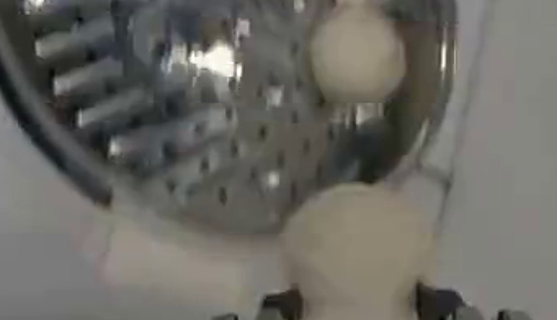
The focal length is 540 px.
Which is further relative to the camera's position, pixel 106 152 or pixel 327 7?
pixel 327 7

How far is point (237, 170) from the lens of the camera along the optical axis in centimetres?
37.9

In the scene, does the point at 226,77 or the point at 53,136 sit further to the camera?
the point at 226,77

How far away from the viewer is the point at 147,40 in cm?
35.8

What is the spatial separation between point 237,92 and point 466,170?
358 mm

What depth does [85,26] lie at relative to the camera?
0.342 metres

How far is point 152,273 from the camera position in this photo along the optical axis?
48.8 centimetres

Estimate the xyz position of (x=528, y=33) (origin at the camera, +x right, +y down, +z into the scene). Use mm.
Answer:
(304, -154, 631)

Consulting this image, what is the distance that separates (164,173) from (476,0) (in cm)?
50.7

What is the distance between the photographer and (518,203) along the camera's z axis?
629 mm

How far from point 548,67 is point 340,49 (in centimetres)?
39.8

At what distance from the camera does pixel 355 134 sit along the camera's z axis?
409 millimetres

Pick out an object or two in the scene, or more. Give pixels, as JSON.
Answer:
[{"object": "baozi", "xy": [356, 247]}]

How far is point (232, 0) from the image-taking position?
38.7 cm

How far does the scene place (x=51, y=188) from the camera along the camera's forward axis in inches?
18.30

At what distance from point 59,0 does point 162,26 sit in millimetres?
60

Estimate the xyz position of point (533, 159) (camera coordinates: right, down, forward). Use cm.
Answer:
(31.2, -0.1, 63.3)

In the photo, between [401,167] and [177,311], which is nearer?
[401,167]
